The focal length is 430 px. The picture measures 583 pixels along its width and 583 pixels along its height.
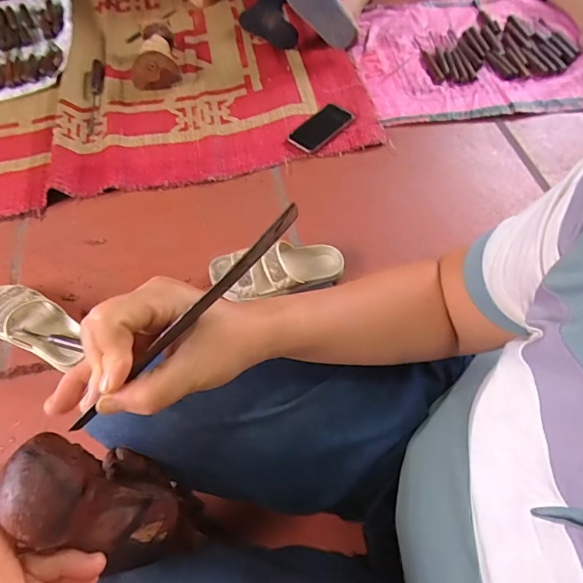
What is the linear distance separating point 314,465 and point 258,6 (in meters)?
1.12

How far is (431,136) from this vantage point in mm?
940

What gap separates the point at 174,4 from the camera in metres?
1.16

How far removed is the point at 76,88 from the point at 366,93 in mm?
683

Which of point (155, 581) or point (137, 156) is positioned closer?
point (155, 581)

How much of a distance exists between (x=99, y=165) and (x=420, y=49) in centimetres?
82.0

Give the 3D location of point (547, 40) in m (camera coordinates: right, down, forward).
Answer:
(0.627, -0.618, 1.075)

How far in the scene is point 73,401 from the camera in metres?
0.24

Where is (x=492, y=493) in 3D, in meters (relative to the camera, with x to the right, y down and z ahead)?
(0.117, 0.117, 0.268)

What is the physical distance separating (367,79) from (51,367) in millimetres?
911

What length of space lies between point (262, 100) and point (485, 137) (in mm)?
496

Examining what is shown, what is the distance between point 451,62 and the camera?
1.03 meters

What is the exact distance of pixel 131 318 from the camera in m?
0.22

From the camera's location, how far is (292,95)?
39.52 inches

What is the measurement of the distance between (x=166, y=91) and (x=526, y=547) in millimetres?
1057

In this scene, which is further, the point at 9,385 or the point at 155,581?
the point at 9,385

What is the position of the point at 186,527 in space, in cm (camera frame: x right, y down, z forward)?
(-10.9, 24.3, 45.6)

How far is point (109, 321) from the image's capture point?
0.22 m

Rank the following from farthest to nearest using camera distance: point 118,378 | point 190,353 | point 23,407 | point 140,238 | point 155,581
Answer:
1. point 140,238
2. point 23,407
3. point 155,581
4. point 190,353
5. point 118,378

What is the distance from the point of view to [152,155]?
0.90 m

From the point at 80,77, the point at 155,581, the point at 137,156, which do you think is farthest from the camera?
the point at 80,77

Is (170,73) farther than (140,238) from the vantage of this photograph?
Yes

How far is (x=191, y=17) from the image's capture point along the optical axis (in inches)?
44.59
